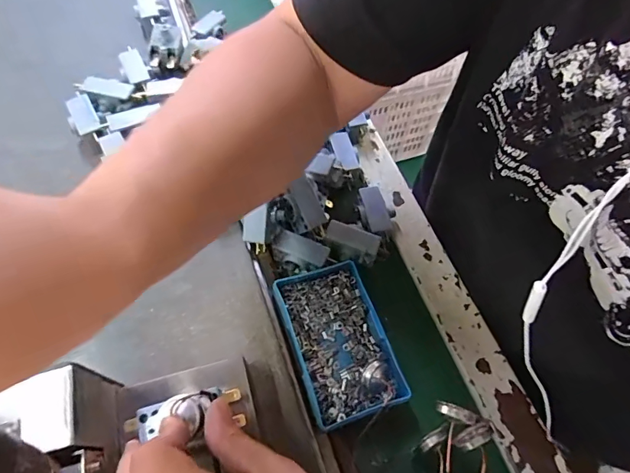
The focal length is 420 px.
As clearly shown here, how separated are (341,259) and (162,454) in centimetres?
20.7

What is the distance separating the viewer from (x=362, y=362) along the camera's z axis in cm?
32.6

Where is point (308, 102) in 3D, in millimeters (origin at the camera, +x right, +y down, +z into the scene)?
(-4, -76, 240)

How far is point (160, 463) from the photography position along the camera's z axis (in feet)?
0.61

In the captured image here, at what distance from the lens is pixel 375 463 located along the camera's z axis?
30.1 centimetres

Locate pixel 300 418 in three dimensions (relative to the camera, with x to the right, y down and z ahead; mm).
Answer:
(-10, 124, 288)

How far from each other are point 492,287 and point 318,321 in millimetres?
145

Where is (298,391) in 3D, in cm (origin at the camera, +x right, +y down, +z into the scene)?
(-1.2, 11.0, 29.9)

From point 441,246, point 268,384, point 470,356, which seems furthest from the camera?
point 441,246

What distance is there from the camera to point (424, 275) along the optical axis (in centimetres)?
36.7

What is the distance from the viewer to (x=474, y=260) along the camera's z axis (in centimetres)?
35.9

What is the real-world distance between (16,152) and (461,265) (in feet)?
1.34

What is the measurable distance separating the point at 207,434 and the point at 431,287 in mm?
219

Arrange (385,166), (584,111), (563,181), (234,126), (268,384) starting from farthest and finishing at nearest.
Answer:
(385,166)
(268,384)
(563,181)
(584,111)
(234,126)

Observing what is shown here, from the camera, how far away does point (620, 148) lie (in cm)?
21.1

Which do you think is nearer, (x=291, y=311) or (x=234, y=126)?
(x=234, y=126)

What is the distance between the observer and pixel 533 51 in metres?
0.23

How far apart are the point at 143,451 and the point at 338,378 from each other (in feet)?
0.52

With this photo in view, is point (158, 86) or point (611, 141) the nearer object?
point (611, 141)

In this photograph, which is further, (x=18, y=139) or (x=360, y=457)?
(x=18, y=139)

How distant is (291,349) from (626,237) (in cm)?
21.8

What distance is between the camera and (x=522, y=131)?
246 mm

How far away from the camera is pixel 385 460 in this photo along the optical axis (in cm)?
30.1
